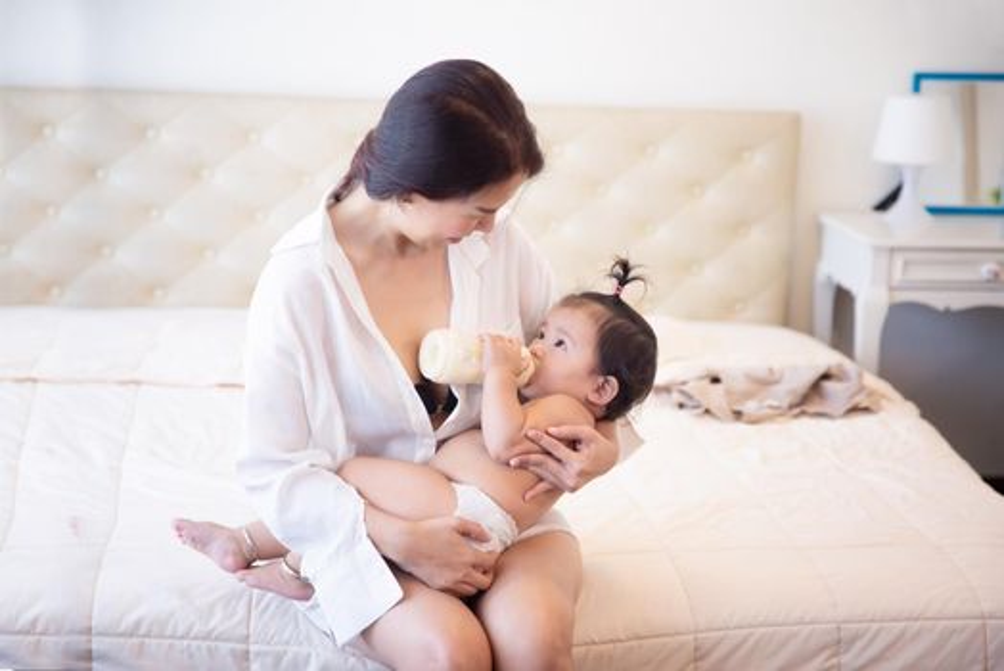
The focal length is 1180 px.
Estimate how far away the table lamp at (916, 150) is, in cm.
293.4
